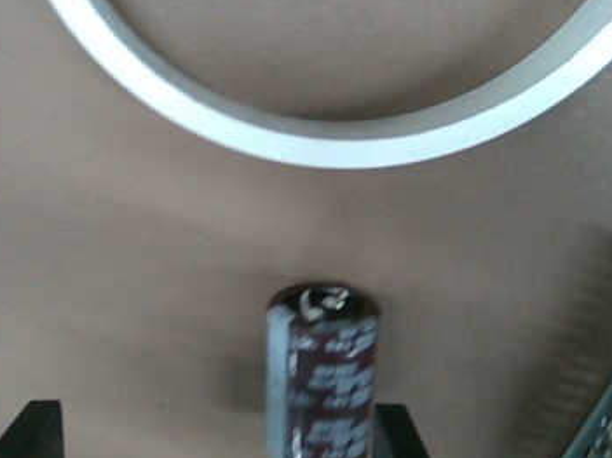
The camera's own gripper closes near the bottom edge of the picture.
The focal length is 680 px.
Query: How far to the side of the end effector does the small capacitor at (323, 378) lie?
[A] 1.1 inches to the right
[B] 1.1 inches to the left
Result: A
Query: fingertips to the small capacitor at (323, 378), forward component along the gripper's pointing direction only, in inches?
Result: 0.5 inches
